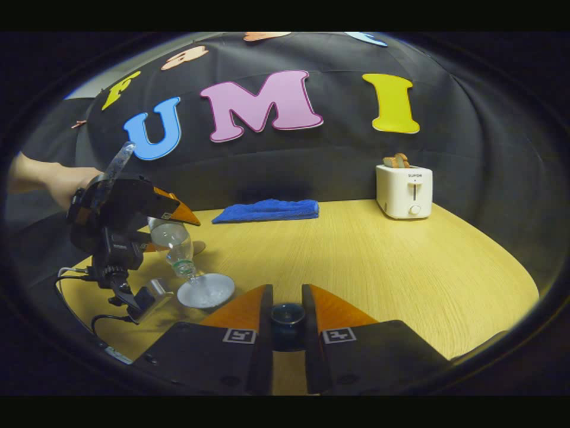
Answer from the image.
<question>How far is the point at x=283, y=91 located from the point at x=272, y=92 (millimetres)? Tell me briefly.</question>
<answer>Going straight from the point at x=283, y=91 to the point at x=272, y=92 covers 37 mm.</answer>
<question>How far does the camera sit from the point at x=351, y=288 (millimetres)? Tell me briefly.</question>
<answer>The distance between the lens and the point at x=351, y=288 is 259 mm.</answer>
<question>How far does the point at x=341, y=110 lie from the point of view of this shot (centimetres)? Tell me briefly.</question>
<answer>The distance between the lens and the point at x=341, y=110 is 50 cm.</answer>
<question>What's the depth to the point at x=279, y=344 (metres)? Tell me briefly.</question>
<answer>From the lens, the point at x=279, y=344 is about 0.09 m away.</answer>
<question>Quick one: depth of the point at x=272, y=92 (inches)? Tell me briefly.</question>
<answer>The point at x=272, y=92 appears at a camera distance of 20 in.</answer>
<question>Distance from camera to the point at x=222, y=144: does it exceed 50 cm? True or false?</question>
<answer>true</answer>
